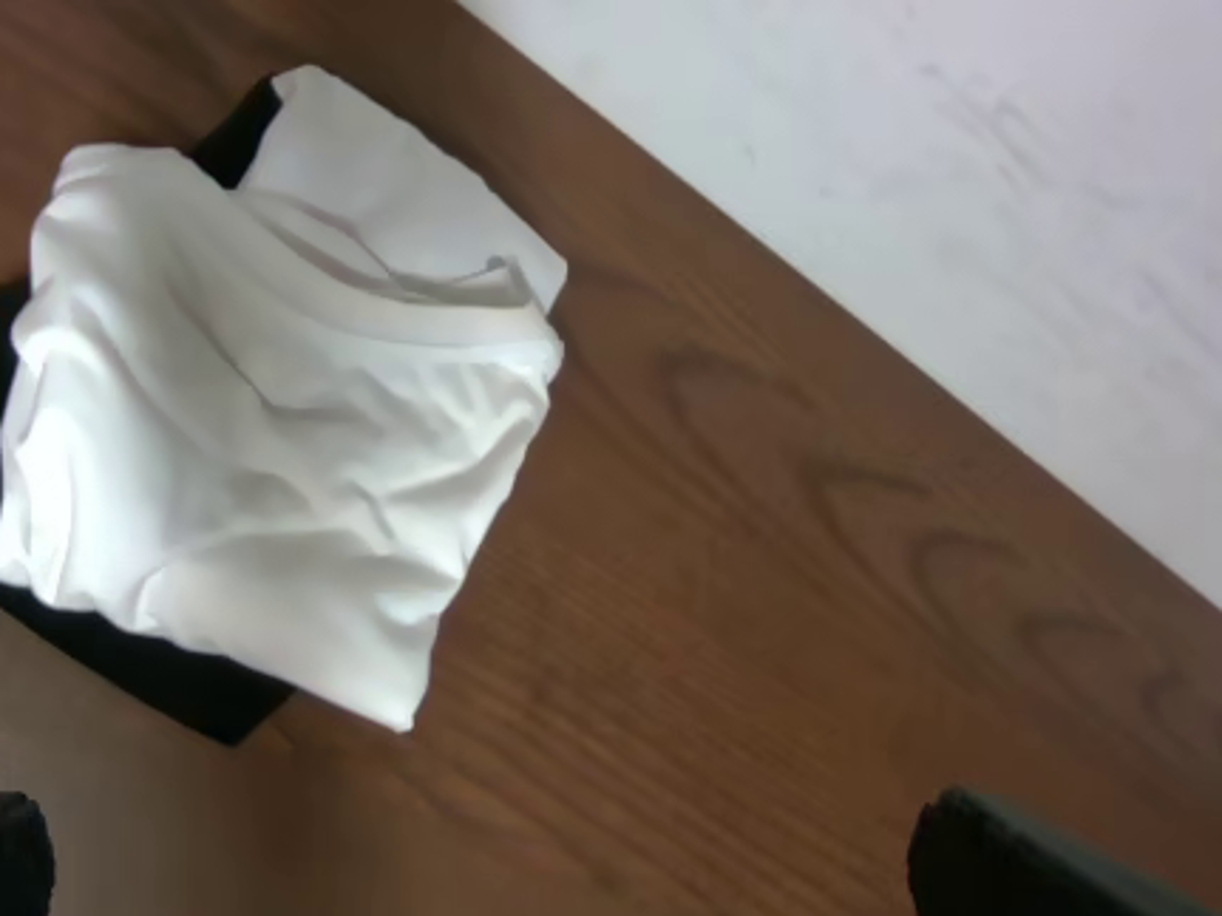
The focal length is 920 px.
The true width of the white cloth at [287, 341] is 179 millimeters.
